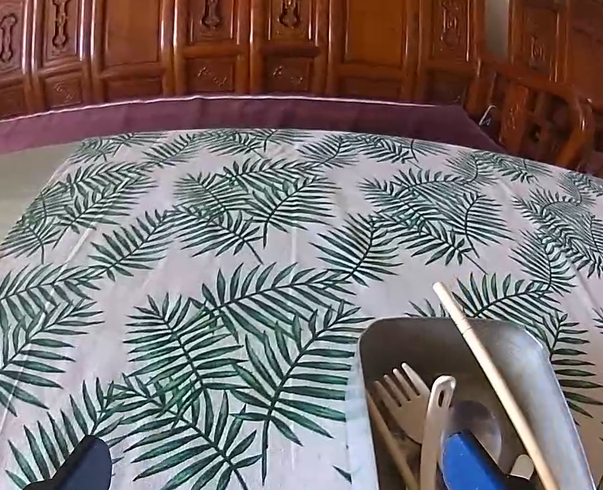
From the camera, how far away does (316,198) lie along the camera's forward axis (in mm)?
438

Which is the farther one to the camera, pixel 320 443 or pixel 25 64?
pixel 25 64

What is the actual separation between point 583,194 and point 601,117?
0.353 metres

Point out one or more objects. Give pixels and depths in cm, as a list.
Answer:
- leaf-print tablecloth [225, 266]: 33.8 cm
- fork [404, 388]: 20.0 cm
- tray [539, 387]: 21.1 cm

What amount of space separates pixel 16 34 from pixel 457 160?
53.67 inches

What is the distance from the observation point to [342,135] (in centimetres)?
58.4

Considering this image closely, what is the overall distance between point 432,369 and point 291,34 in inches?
43.37

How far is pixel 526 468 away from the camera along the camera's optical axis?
194 millimetres

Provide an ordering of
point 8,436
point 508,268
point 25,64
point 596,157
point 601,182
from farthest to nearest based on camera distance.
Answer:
point 25,64
point 596,157
point 601,182
point 508,268
point 8,436

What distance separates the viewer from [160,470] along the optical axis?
194mm

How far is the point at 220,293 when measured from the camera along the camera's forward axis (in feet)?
1.025

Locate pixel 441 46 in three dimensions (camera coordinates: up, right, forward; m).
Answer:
(0.622, 0.425, 1.119)

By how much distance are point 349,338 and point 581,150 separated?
731 mm

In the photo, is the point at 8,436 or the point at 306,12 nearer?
the point at 8,436

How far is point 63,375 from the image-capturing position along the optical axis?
0.236 m

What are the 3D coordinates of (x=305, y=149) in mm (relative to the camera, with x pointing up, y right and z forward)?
(129, 7, 544)

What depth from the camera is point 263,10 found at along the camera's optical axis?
1067 mm

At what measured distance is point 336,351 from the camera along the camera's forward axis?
27.4cm
